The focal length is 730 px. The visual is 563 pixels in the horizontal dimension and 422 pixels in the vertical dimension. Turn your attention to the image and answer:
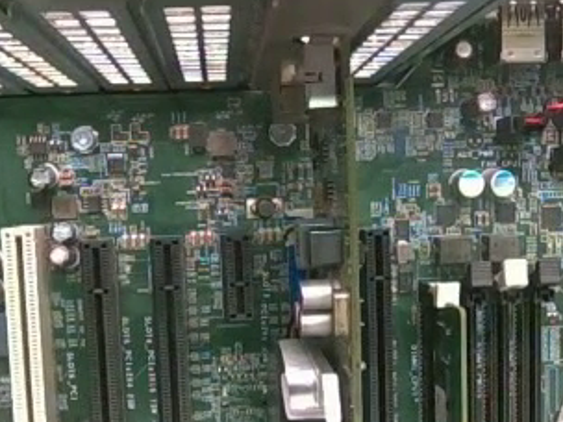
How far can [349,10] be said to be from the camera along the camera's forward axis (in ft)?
0.419

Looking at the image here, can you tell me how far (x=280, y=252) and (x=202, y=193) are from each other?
0.029 metres

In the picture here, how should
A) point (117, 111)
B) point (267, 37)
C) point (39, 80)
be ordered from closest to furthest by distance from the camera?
point (267, 37) → point (39, 80) → point (117, 111)

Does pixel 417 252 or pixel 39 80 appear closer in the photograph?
pixel 39 80

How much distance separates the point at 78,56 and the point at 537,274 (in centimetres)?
13.9

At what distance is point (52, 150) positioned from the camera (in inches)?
8.49

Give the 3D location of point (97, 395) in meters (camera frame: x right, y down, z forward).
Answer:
(-0.056, 0.056, 0.217)

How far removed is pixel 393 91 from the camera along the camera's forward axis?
0.733 ft

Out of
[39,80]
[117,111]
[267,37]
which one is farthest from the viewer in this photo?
[117,111]

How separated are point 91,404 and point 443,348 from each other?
0.348 ft

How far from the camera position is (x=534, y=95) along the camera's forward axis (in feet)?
0.740

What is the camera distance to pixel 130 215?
218 mm

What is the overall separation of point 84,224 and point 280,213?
5.9cm

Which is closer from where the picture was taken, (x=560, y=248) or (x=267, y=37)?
(x=267, y=37)

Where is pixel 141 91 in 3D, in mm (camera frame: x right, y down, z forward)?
(-41, -35, 217)

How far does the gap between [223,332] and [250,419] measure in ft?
0.094

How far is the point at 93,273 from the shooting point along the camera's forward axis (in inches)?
8.41

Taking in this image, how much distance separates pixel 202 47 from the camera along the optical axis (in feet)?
0.517

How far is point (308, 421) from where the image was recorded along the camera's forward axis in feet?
0.472

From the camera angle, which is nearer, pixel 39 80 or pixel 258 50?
pixel 258 50

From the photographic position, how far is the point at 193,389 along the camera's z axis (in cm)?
22.0

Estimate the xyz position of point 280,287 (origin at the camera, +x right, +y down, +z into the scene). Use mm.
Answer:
(0, 24, 221)
